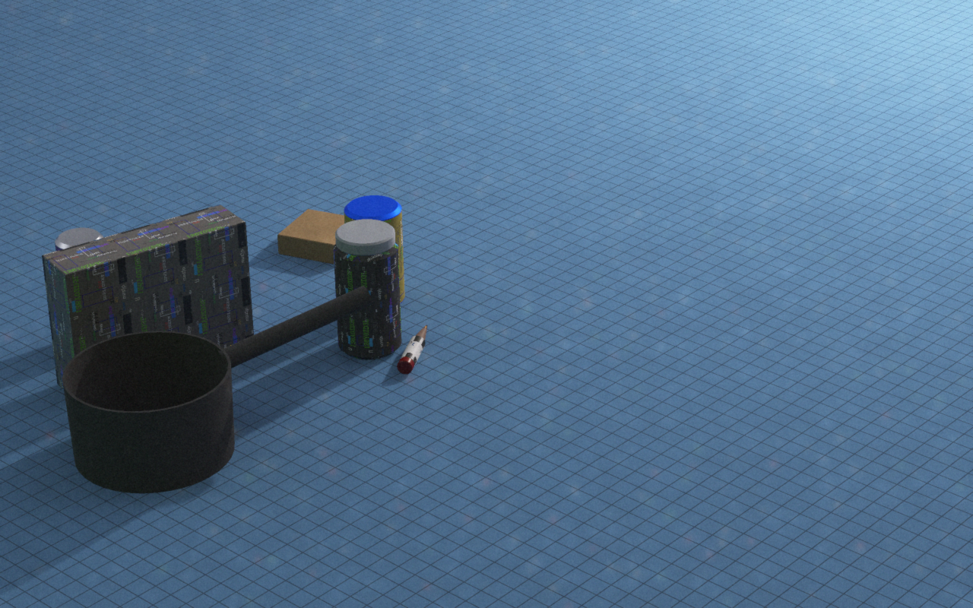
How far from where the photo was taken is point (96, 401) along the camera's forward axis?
226.7cm

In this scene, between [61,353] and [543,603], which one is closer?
[543,603]

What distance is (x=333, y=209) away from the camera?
108.61 inches

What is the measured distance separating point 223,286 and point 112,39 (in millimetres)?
1055

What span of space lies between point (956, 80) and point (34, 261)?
134.8 centimetres

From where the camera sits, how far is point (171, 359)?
228.2cm

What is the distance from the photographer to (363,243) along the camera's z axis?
2.339 meters

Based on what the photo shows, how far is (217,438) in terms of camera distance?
2185 mm

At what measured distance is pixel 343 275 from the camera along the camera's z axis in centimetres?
236.2

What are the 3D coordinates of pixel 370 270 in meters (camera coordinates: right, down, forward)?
(-0.126, -0.036, 2.349)

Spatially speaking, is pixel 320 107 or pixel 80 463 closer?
pixel 80 463

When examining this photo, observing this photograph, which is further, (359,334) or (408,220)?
(408,220)

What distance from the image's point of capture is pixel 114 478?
2.164 metres

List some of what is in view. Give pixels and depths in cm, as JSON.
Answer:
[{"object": "pot", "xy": [163, 382], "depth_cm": 229.5}]

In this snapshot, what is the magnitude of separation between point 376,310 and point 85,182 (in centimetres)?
64.5

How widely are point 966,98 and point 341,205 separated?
3.038 feet

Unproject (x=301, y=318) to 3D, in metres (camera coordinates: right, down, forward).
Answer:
(-0.193, 0.015, 2.259)

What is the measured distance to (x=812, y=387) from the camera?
7.673 ft
